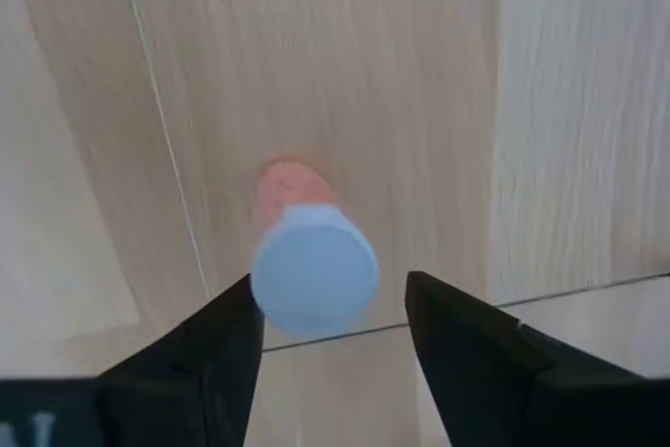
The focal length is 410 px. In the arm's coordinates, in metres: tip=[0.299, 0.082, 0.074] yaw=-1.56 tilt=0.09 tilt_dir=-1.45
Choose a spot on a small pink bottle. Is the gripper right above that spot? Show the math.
Small pink bottle: at (304, 253)
Going straight down, the gripper lands at: (320, 234)
Gap right in the picture: about -0.012 m
Gap up in the picture: about 0.021 m (as if seen from straight overhead; perspective puts the point's pixel below the landing spot)
Picture right, in the arm's axes = (cos(yaw), sin(yaw)) = (cos(-1.56), sin(-1.56)) = (0.011, -1.000)
Picture up, in the arm's axes = (-sin(yaw), cos(yaw)) = (1.000, 0.011)
Move = gap right * picture right + gap up * picture up = -0.012 * (0.011, -1.000) + 0.021 * (1.000, 0.011) = (0.021, 0.012) m
New position = tip + move = (0.299, 0.082) + (0.021, 0.012) = (0.320, 0.094) m
Distance to move = sqrt(0.021^2 + 0.012^2) = 0.024 m
Lined up (within 0.02 m)? 0.024 >= 0.02, so no
